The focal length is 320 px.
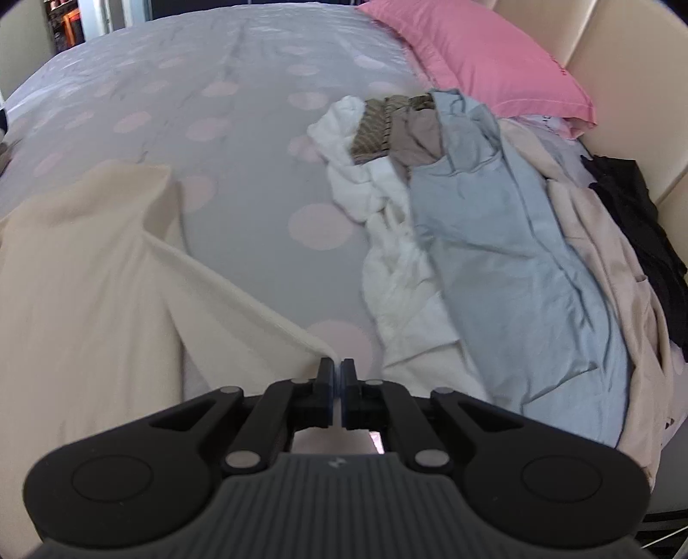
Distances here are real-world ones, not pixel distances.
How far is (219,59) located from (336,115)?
1.412 ft

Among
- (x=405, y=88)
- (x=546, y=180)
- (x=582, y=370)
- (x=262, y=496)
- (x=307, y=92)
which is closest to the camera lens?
(x=262, y=496)

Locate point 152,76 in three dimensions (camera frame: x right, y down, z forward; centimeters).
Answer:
(-43.7, -50.2, 53.7)

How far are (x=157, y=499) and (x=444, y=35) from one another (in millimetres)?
907

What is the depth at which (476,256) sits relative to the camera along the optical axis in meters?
0.27

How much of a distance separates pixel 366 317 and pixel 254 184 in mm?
221

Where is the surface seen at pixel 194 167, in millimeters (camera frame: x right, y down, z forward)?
(-199, -169, 391)

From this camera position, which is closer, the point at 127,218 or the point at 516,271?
the point at 516,271

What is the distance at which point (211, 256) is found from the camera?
32.5 cm

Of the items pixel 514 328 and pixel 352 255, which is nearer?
pixel 514 328

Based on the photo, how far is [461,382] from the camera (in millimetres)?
247

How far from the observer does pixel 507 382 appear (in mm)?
226

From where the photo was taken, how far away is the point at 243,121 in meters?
0.45

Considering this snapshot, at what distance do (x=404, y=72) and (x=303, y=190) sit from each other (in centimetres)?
51.5

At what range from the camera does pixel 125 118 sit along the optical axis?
44.4 cm

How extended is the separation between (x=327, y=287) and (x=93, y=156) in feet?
1.50

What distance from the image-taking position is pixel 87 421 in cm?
22.0

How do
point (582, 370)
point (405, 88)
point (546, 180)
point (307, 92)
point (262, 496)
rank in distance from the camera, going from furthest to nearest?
point (405, 88), point (307, 92), point (546, 180), point (582, 370), point (262, 496)

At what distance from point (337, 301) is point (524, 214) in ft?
0.71

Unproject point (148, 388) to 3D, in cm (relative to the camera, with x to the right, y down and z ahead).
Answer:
(-17.4, 9.1, 24.9)

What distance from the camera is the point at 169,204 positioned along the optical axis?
348 millimetres

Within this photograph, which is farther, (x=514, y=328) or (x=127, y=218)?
(x=127, y=218)

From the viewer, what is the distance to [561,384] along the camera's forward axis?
0.22 m
